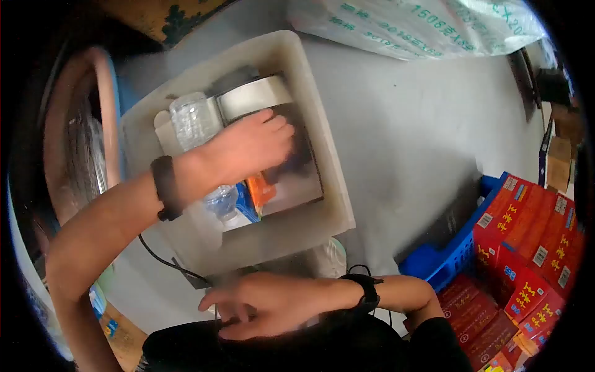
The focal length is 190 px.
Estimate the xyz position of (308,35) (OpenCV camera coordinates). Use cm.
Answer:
(2.1, -38.0, 36.8)

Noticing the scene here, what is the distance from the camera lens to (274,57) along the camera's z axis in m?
0.227

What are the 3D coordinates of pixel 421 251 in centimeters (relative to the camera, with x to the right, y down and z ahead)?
(41.0, 21.6, 51.9)

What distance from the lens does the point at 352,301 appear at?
0.186 metres

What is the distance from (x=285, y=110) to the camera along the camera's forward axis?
1.094 feet

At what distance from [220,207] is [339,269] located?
34.1cm

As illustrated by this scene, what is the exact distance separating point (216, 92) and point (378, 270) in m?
0.659

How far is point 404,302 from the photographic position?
21.4 centimetres

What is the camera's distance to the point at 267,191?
1.186 feet

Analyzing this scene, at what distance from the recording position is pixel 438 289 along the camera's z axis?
0.425m

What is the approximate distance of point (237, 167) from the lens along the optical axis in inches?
8.37

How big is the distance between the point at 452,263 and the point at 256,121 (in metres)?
0.642

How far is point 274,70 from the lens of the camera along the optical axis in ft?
0.814

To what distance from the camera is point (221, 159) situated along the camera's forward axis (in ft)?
0.632

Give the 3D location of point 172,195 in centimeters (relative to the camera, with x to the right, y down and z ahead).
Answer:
(-12.7, 0.9, 16.0)
